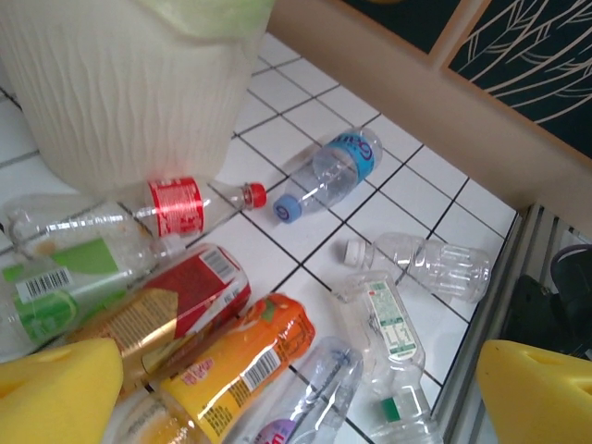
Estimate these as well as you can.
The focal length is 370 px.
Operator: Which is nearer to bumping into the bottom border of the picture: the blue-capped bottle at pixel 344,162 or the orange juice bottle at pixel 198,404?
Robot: The orange juice bottle
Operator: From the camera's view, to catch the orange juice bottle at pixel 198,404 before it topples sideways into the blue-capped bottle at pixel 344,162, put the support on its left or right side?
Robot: Right
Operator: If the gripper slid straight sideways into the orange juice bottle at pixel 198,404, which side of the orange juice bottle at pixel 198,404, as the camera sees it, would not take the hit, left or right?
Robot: Left
